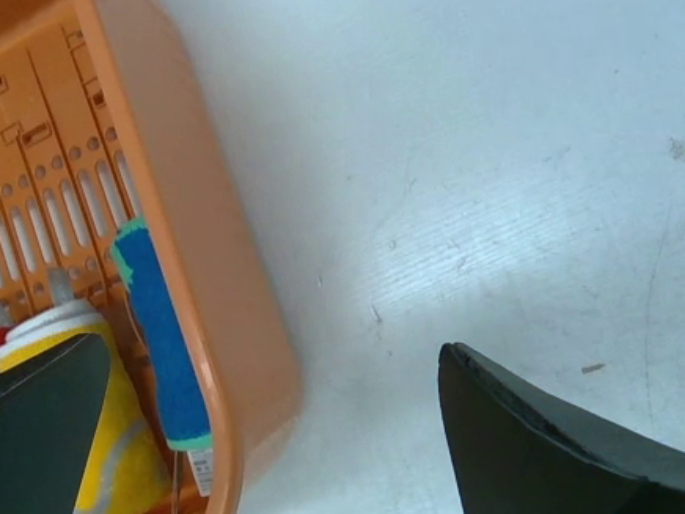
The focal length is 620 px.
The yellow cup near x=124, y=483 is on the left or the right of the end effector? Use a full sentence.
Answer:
Aligning the TCP with the yellow cup near x=124, y=483 requires a shift to the left.
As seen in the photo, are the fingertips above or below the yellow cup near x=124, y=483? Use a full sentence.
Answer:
The fingertips appear above the yellow cup near x=124, y=483 in the photo.
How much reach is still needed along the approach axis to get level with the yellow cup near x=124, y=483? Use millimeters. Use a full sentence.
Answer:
For the fingertips to be even with the yellow cup near x=124, y=483, the arm must advance 50mm.
